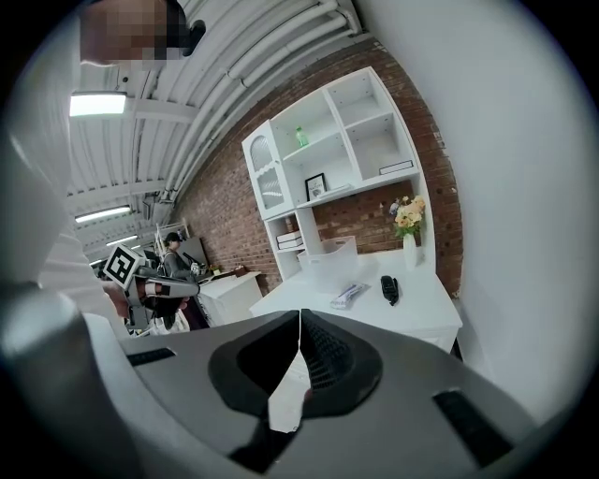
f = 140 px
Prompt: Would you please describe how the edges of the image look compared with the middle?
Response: The corners are dark and the view is curved and distorted towards the edges, as with a fisheye lens.

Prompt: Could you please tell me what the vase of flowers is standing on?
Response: The vase of flowers is standing on the white desk.

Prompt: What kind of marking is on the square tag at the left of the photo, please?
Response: A black-and-white fiducial marker pattern

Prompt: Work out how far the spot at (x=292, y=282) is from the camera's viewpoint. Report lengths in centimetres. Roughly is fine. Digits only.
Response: 103

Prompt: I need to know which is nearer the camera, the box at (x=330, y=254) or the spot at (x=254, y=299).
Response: box at (x=330, y=254)

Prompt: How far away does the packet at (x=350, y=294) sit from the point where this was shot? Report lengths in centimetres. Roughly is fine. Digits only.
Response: 62

